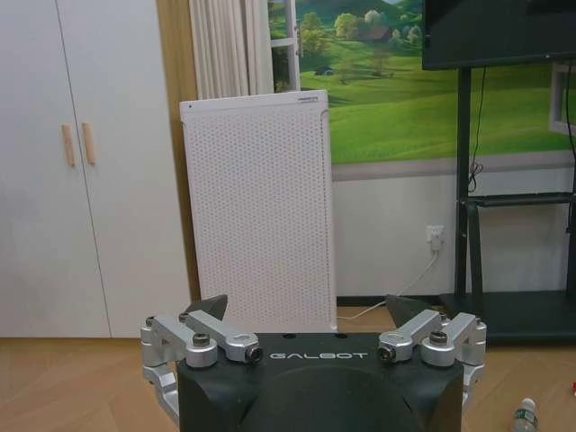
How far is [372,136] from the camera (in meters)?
1.775

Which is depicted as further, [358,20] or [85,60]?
[358,20]

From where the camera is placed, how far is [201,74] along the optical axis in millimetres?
1662

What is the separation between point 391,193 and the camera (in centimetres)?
181.9

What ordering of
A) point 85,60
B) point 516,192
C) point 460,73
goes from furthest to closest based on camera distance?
point 516,192, point 460,73, point 85,60

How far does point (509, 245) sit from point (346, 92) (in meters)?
1.129

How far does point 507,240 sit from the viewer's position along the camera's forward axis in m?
1.790

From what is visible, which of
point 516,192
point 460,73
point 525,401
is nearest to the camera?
point 525,401

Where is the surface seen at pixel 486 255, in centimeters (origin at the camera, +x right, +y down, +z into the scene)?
(100.8, 17.7, 181.0)

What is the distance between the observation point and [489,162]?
1.725m

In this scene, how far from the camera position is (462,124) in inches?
62.54

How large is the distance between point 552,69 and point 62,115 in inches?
84.31

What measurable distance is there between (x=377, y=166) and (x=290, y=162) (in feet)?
2.131

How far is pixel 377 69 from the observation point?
1.709m

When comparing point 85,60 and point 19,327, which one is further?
point 19,327

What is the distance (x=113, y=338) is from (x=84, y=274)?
0.365 m

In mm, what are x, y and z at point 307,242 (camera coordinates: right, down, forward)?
(69, 85, 1378)

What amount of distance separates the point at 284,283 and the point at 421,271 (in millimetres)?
851

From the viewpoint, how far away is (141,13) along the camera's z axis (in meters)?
1.318

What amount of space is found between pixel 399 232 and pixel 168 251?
1140 mm

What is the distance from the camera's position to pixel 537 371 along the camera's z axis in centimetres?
131.5

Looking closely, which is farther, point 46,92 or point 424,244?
point 424,244

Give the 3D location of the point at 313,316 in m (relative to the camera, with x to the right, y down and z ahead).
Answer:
(0.098, 0.387, 1.439)
